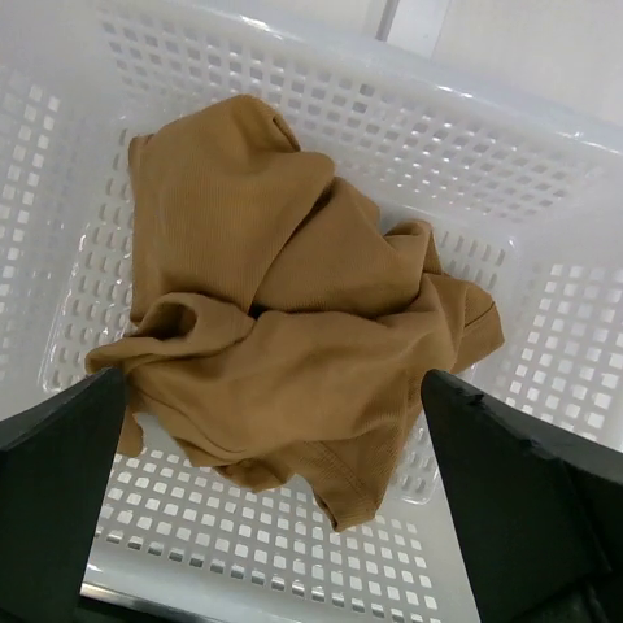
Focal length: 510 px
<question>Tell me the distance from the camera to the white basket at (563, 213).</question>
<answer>27.5 centimeters</answer>
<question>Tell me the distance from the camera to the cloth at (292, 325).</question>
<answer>24.5 centimeters</answer>
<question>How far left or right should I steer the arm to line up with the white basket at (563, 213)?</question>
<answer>15.4 centimeters to the right</answer>
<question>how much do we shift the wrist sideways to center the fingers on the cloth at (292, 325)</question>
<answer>0.5 centimeters to the right</answer>
